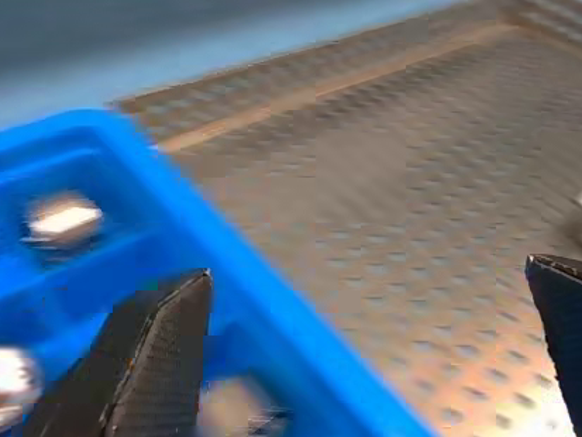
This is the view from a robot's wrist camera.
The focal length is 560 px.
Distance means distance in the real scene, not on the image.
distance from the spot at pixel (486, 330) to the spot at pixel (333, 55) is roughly 9 in
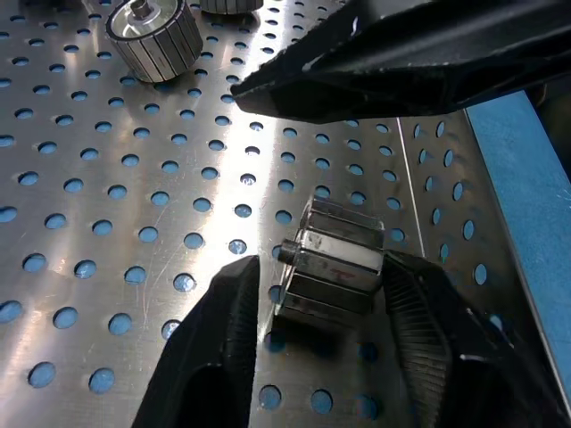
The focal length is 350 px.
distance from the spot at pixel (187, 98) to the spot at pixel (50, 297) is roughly 4 in
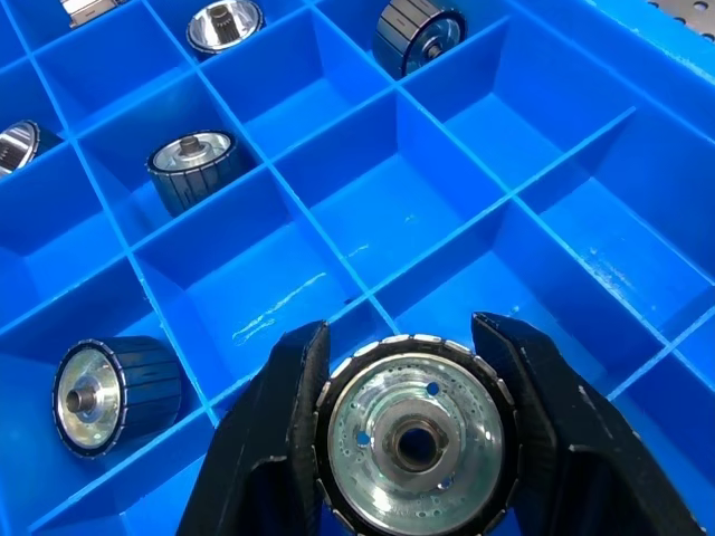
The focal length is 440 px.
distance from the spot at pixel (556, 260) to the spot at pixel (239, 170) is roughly 4 in
